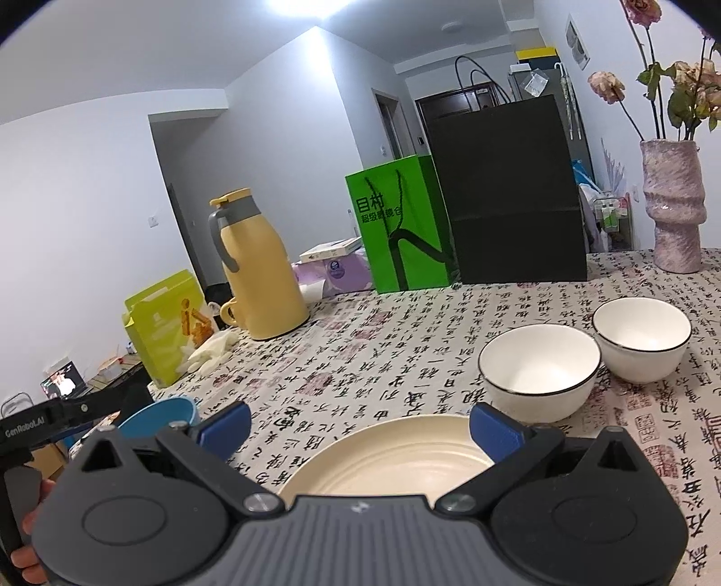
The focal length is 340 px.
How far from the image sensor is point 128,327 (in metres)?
0.569

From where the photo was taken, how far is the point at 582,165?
6.832 feet

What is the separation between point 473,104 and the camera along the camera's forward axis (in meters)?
3.809

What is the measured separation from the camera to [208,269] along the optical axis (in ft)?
13.889

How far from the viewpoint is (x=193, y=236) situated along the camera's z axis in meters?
4.095

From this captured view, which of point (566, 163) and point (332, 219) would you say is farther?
point (332, 219)

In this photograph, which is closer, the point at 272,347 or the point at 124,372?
the point at 272,347

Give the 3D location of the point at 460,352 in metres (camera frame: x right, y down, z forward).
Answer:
(0.132, 0.035, 0.435)

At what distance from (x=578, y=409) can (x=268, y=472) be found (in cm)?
32.0

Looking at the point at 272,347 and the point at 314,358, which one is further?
the point at 272,347

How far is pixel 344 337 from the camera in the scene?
59.2 centimetres

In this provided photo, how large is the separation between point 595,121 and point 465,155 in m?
2.294

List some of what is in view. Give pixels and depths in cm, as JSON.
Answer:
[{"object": "cream plate", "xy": [388, 460], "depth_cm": 27.1}]

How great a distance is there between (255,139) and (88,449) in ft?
12.401

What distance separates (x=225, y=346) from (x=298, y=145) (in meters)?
2.895

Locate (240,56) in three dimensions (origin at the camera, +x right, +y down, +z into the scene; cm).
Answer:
(-122.1, -271.8, 239.4)

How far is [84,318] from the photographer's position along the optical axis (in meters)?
1.916

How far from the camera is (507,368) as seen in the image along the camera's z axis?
0.320 metres
